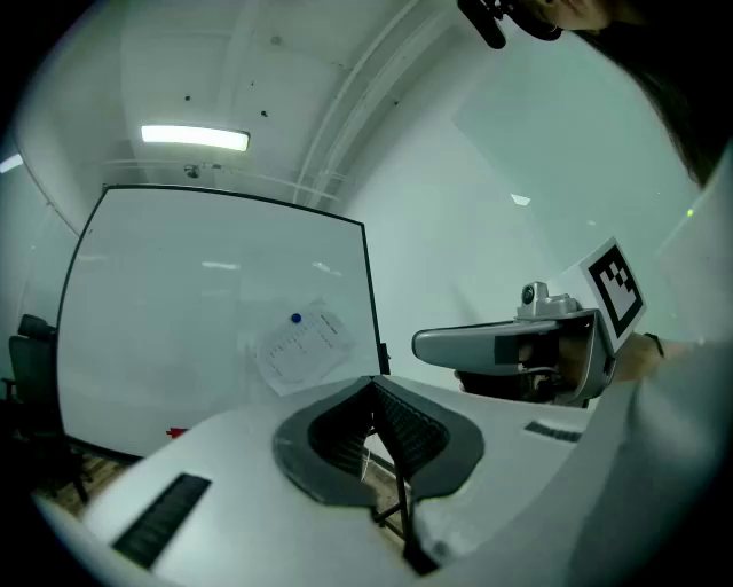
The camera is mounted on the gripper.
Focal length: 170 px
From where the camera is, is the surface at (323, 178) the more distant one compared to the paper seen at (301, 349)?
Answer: Yep.
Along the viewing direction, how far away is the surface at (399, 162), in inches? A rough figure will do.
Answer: About 54 inches from the camera.
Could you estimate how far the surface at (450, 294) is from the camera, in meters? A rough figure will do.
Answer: That's 0.91 meters.
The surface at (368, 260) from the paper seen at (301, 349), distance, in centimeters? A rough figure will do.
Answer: approx 47 centimeters
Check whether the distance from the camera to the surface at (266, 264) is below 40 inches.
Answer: Yep.
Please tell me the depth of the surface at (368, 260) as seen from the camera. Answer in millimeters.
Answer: 776 millimeters.
